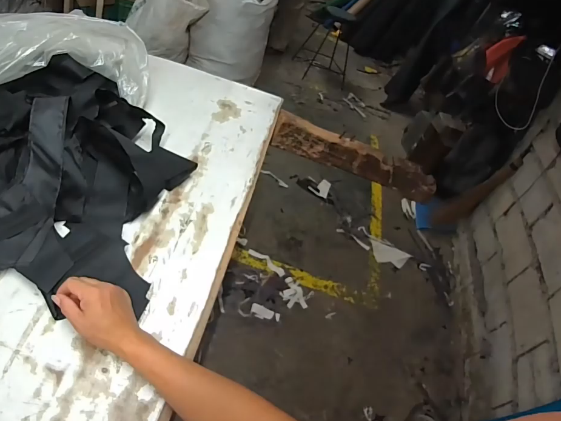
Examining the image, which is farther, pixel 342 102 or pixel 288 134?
pixel 342 102

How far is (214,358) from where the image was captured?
1.289m

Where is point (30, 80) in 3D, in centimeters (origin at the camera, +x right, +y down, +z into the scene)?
(-51.0, -27.0, 61.4)

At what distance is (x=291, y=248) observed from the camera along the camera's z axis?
170.6cm

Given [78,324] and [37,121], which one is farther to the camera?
[37,121]

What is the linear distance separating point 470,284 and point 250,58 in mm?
1591

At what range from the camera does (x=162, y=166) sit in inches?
24.40

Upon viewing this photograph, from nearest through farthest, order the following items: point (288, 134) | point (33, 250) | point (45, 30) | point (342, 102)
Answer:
point (33, 250)
point (45, 30)
point (288, 134)
point (342, 102)

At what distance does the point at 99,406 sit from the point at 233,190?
0.449 meters

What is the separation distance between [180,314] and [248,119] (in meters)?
0.496

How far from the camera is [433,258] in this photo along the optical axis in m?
1.954

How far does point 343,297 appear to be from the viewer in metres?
1.638

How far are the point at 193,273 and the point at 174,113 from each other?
39.5 cm

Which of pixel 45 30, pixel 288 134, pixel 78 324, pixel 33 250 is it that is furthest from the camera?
pixel 288 134

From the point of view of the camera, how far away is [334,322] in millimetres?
1520

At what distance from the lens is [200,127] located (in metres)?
0.785

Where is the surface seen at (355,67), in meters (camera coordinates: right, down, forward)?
(0.712, -1.264, 3.166)

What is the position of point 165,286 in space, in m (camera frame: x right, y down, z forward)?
(-0.171, 0.117, 0.540)

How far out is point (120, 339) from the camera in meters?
0.412

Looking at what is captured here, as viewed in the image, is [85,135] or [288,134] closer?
[85,135]

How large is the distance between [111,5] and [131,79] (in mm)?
1657

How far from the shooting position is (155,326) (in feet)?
1.624

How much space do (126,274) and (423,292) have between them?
65.03 inches
